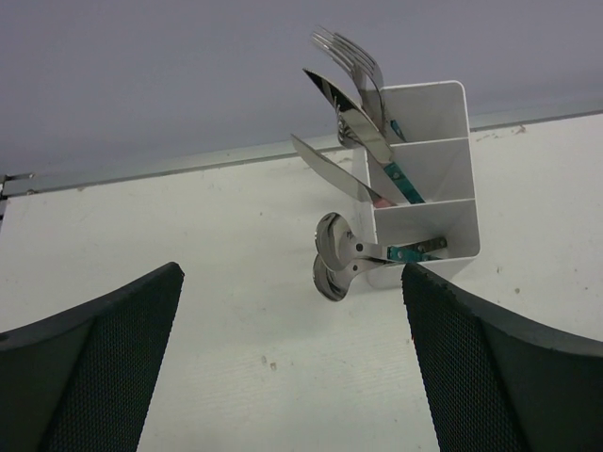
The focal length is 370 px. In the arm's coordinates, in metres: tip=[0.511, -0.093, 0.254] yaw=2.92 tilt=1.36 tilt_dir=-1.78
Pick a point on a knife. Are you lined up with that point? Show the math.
Knife: at (325, 169)
Spot straight below the gripper: (308, 375)
Gap right in the picture ≈ 0.019 m
Gap up in the picture ≈ 0.120 m
Picture right, in the arm's axes = (cos(yaw), sin(yaw)) = (cos(2.92), sin(2.92)) = (-0.976, 0.220)
Picture up, in the arm's axes = (-sin(yaw), cos(yaw)) = (-0.220, -0.976)
Move = gap right × picture right + gap up × picture up = 0.019 × (-0.976, 0.220) + 0.120 × (-0.220, -0.976) = (-0.045, -0.113) m
Target = tip + move = (0.511, -0.093) + (-0.045, -0.113) = (0.466, -0.206) m
Distance to move = √((-0.045)² + (-0.113)²) = 0.122 m
Lined up (within 0.02 m)? 0.122 ≥ 0.02, so no
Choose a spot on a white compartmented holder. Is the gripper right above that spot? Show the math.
White compartmented holder: at (430, 110)
Spot straight below the gripper: (308, 375)
Gap right in the picture ≈ 0.121 m
Gap up in the picture ≈ 0.218 m
Picture right, in the arm's axes = (cos(yaw), sin(yaw)) = (cos(2.92), sin(2.92)) = (-0.976, 0.220)
Picture up, in the arm's axes = (-sin(yaw), cos(yaw)) = (-0.220, -0.976)
Move = gap right × picture right + gap up × picture up = 0.121 × (-0.976, 0.220) + 0.218 × (-0.220, -0.976) = (-0.166, -0.186) m
Target = tip + move = (0.511, -0.093) + (-0.166, -0.186) = (0.345, -0.279) m
Distance to move = √((-0.166)² + (-0.186)²) = 0.249 m
Lined up (within 0.02 m)? 0.249 ≥ 0.02, so no
